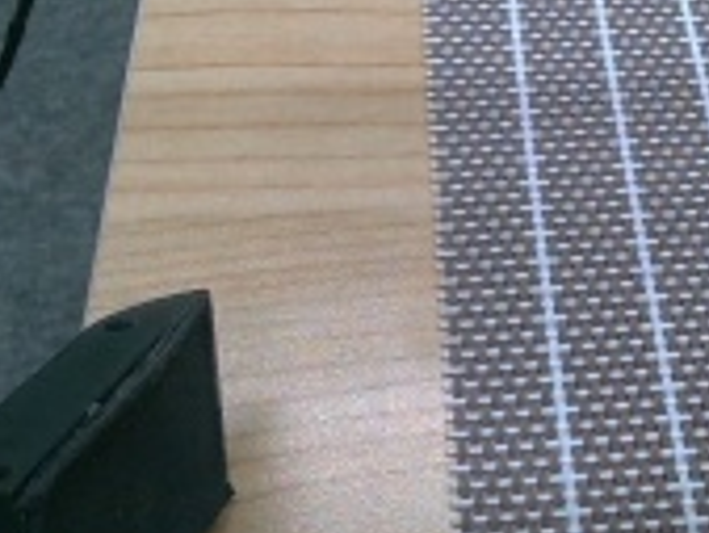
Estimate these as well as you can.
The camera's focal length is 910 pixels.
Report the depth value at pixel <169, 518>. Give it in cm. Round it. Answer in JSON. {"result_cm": 8}
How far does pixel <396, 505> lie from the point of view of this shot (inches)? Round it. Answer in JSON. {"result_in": 4}
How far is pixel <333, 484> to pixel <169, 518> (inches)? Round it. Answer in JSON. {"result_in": 1}
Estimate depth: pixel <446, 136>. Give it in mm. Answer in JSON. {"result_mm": 124}
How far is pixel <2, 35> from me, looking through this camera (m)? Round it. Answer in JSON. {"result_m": 1.07}
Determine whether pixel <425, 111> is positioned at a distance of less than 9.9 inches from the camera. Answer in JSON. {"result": true}
